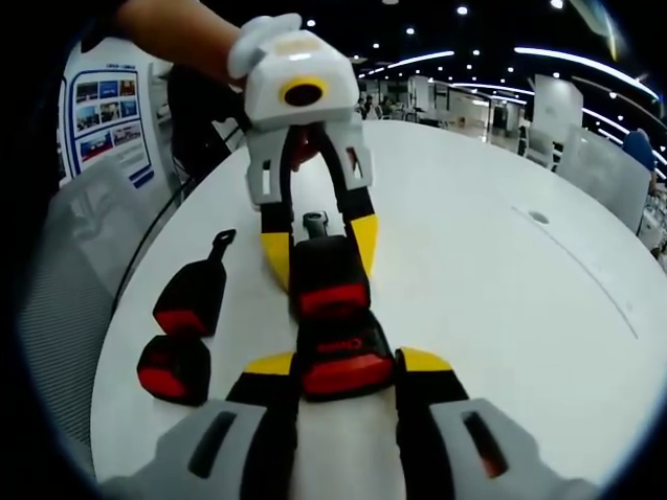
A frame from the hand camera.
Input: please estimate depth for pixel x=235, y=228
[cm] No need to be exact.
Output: 27
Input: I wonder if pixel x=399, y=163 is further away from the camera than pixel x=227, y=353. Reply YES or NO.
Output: YES.
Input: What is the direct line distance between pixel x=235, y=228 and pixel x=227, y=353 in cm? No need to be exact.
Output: 18
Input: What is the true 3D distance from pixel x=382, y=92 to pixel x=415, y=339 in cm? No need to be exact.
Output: 628
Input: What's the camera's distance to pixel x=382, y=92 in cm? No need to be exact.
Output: 463
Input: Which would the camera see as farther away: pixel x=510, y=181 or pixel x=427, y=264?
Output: pixel x=510, y=181
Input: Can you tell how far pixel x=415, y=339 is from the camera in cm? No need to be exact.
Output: 13
